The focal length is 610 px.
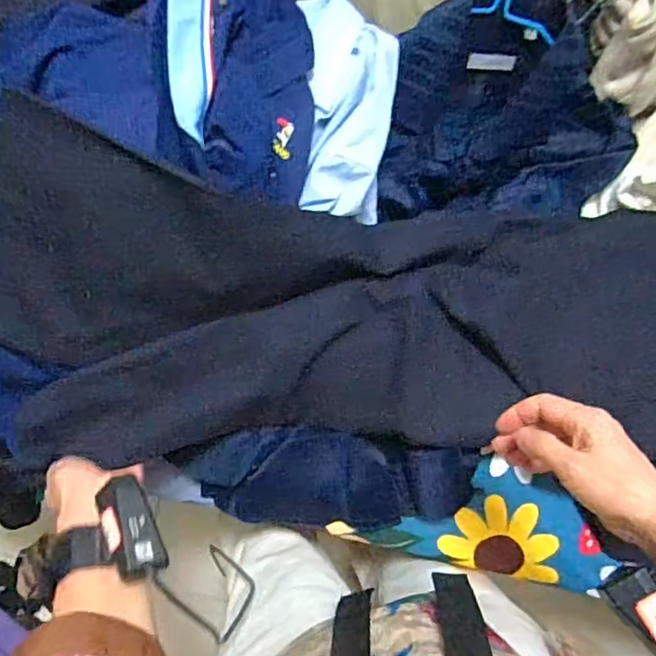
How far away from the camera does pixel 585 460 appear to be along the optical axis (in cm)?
41.8

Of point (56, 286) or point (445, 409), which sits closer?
point (56, 286)

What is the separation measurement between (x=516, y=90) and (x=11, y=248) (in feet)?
1.742

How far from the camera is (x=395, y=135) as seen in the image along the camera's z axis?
64.9 centimetres

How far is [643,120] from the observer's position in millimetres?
691

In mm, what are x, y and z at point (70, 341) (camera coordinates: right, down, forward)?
(-255, 15, 606)

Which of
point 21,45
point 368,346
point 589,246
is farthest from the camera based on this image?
point 589,246

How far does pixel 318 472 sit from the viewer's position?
2.273 ft

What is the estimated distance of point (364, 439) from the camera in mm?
681

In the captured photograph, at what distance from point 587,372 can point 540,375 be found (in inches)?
2.64

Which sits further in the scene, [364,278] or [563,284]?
[563,284]

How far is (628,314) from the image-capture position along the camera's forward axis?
2.398ft

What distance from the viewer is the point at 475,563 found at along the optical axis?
2.444 ft

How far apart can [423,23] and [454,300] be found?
268mm

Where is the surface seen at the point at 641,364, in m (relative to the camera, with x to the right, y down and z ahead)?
(0.375, 0.045, 0.727)

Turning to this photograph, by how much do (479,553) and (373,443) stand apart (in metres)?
0.216

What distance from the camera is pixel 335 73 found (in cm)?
57.9

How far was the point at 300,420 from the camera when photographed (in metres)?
0.670

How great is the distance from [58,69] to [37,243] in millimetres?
148

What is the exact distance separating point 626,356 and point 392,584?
0.409 m

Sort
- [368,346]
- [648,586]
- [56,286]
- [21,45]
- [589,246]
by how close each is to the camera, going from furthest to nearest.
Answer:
[589,246] → [368,346] → [56,286] → [21,45] → [648,586]

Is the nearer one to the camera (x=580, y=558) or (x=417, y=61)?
(x=417, y=61)

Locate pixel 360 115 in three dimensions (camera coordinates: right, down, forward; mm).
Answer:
(31, -194, 586)
